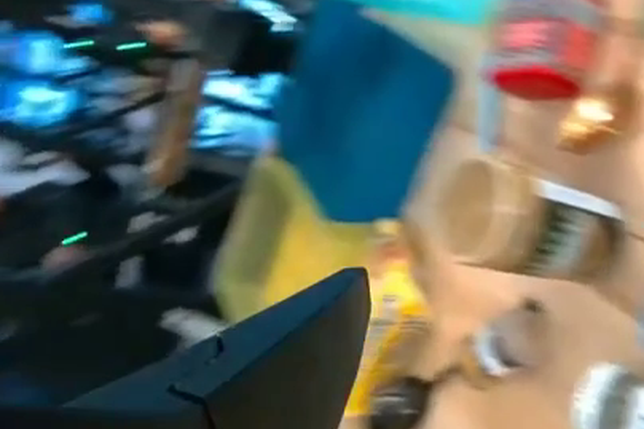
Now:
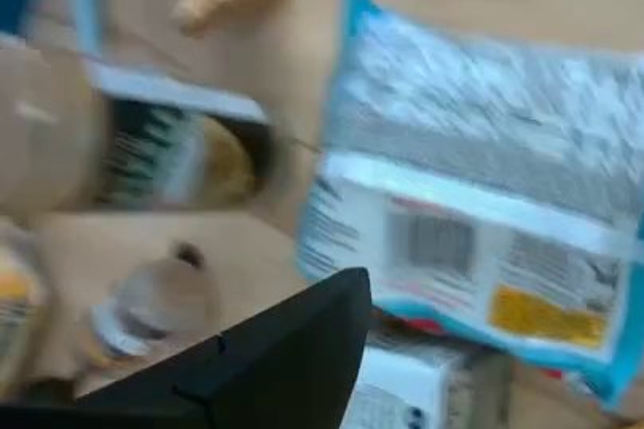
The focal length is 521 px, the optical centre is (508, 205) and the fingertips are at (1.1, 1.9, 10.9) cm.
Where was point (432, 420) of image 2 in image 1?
out of view
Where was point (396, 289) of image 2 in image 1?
out of view
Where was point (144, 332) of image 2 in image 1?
[503, 359]
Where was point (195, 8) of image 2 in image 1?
[571, 130]
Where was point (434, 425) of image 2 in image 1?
out of view
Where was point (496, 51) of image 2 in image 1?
out of view
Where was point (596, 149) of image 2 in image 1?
out of view
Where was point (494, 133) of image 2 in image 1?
out of view
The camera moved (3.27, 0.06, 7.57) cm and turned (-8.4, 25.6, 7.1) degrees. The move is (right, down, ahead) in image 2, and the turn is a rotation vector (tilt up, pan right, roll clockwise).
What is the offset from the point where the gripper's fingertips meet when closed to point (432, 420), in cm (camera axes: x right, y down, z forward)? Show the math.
Same point in image 1: out of view, so can't triangulate
Depth by eye ≈ 17.2 cm
Right of the camera = (x − centre x) × depth ÷ focal length = (432 − 508) × 17.2 ÷ 521 = -2.5 cm
Down from the camera = (y − centre y) × depth ÷ focal length = (420 − 205) × 17.2 ÷ 521 = 7.1 cm
Offset = (right, down, depth) − fingertips = (-2.5, 7.1, 17.2) − (1.1, 1.9, 10.9) = (-3.6, 5.2, 6.3) cm
If I closed now, would that point be between the fingertips? no
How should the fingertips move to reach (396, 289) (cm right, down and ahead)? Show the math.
Same point in image 1: out of view, so can't triangulate
Depth by eye ≈ 17.6 cm
Right of the camera = (x − centre x) × depth ÷ focal length = (396 − 508) × 17.6 ÷ 521 = -3.8 cm
Down from the camera = (y − centre y) × depth ÷ focal length = (289 − 205) × 17.6 ÷ 521 = 2.8 cm
Offset = (right, down, depth) − fingertips = (-3.8, 2.8, 17.6) − (1.1, 1.9, 10.9) = (-4.9, 0.9, 6.7) cm
If I closed now, would that point be between the fingertips? no
